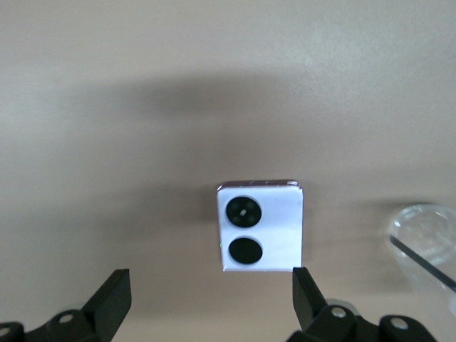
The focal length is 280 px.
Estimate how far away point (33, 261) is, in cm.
30.8
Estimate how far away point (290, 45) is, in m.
0.21
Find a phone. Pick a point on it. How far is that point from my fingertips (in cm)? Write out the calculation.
Where the fingertips would meet: at (211, 272), depth ≈ 16.4 cm
Phone: at (260, 211), depth ≈ 24.9 cm
Ahead = object depth - fingertip depth = 24.9 - 16.4 = 8.5 cm
Right of the fingertips ≈ 3.8 cm
Down from the fingertips ≈ -2.4 cm
Total distance = sqrt(ahead^2 + right^2 + down^2) = sqrt(8.5^2 + 3.8^2 + (-2.4)^2) = 9.6 cm
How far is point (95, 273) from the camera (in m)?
0.30
